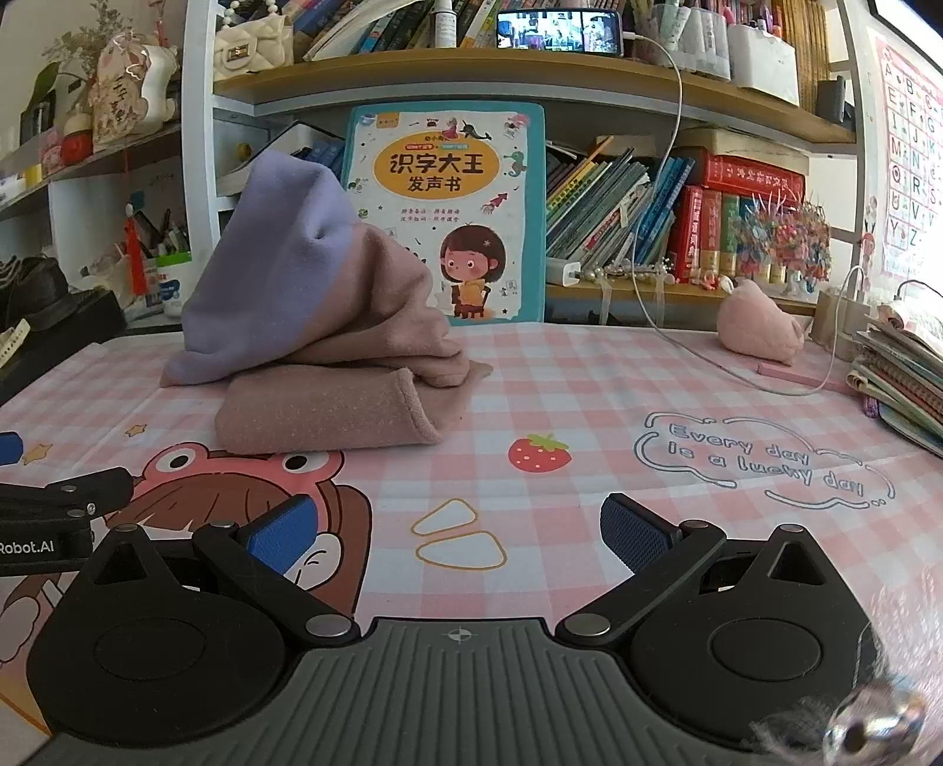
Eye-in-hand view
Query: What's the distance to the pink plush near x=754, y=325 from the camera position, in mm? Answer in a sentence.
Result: The depth of the pink plush near x=754, y=325 is 391 millimeters.
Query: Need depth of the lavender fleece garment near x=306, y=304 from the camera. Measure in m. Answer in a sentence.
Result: The camera is separated from the lavender fleece garment near x=306, y=304 by 0.305 meters.
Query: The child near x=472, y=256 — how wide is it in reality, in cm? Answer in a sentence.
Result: The real-world width of the child near x=472, y=256 is close to 6.7 centimeters.
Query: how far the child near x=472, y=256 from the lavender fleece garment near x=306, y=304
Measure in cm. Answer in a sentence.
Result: The segment joining the child near x=472, y=256 and the lavender fleece garment near x=306, y=304 has a length of 22.6 centimeters.
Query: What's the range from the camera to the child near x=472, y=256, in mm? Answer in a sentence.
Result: The child near x=472, y=256 is at a depth of 471 millimeters.
